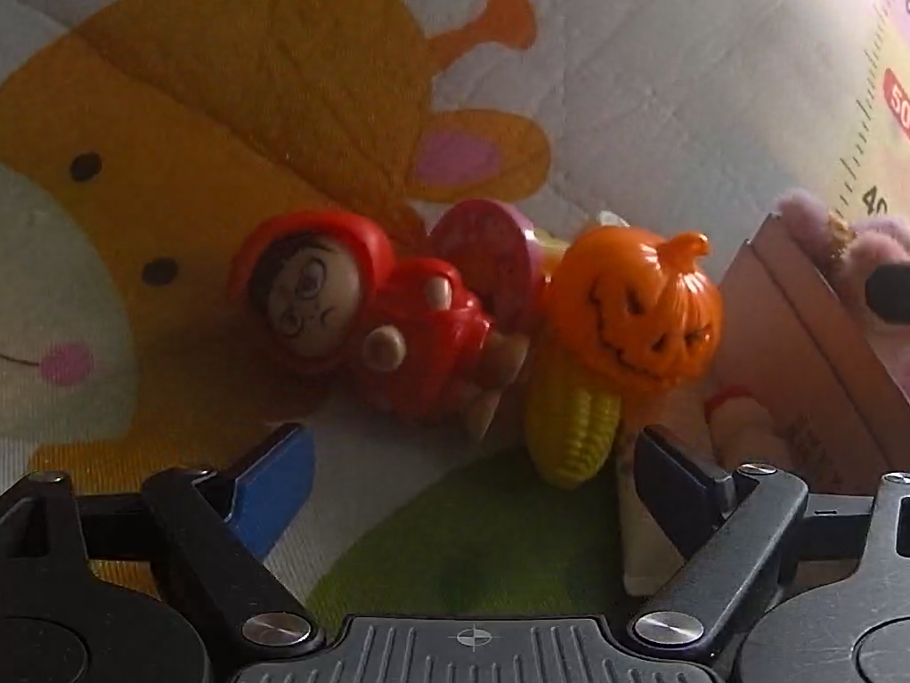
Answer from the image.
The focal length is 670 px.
- Shove the pink disc at column 482, row 264 away from the orange pumpkin at column 635, row 310: does it go right or left in this picture?
- Left.
- If the gripper drifted off the orange pumpkin at column 635, row 310 and ended up over the red-hooded doll at column 371, row 323, which way did it drift, right or left?
- Left.
- Mirror the photo across its vertical centre line. From the yellow corn cob at column 572, row 420, which way is the red-hooded doll at column 371, row 323 now, left or right?
- Right.
